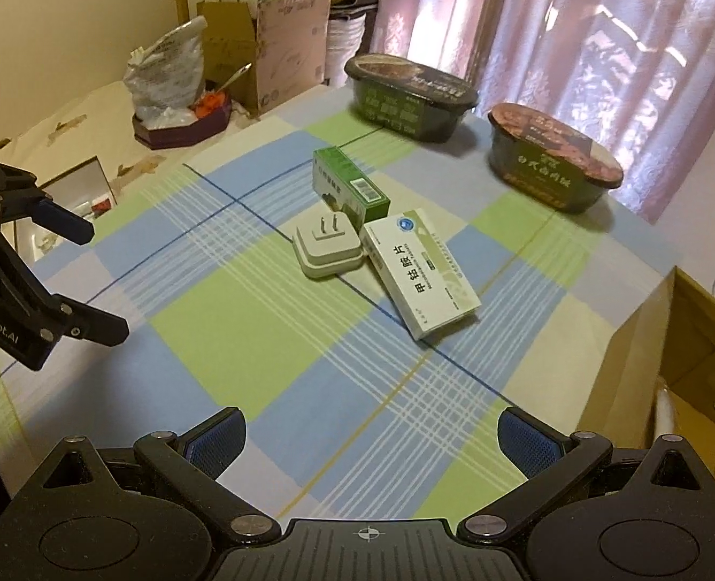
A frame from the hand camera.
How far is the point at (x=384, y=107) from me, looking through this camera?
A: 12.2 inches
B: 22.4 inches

B: 22.4 inches

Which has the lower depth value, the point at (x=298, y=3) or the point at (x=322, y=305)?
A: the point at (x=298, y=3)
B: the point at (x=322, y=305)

B: the point at (x=322, y=305)

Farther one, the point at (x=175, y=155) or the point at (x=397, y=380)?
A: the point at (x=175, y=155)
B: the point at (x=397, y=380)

A: the point at (x=175, y=155)

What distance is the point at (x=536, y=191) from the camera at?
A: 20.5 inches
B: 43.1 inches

A: 20.5 inches

